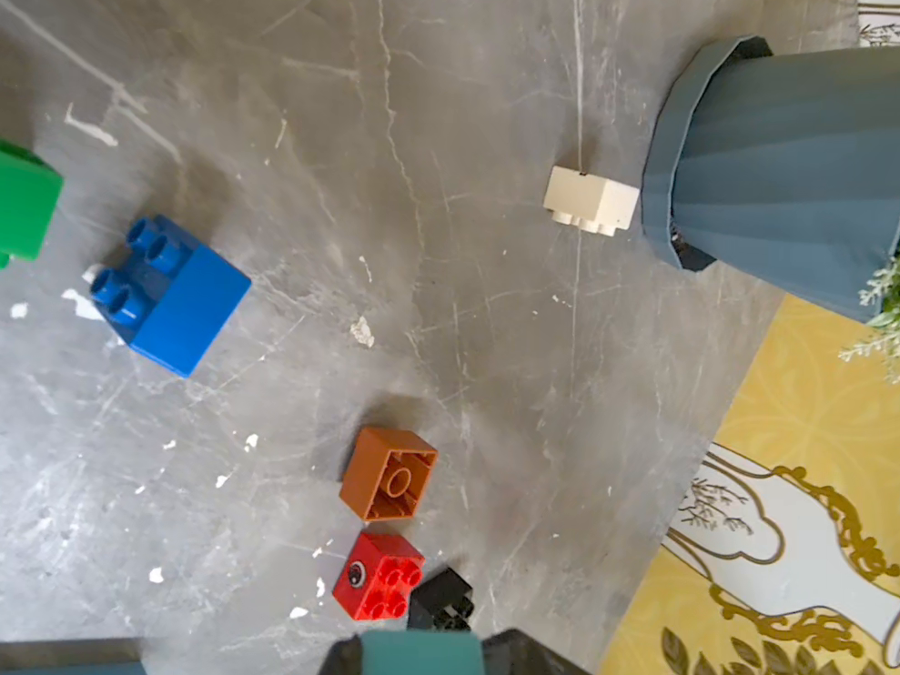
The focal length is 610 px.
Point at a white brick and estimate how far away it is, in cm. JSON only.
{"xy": [589, 200], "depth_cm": 28.6}
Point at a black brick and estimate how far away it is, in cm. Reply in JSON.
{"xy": [443, 600], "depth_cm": 33.6}
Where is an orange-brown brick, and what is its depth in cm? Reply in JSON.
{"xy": [389, 473], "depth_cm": 26.1}
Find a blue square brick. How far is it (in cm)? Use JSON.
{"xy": [175, 296], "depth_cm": 15.9}
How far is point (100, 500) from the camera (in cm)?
19.8
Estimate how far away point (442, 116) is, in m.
0.241
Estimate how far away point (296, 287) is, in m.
0.221
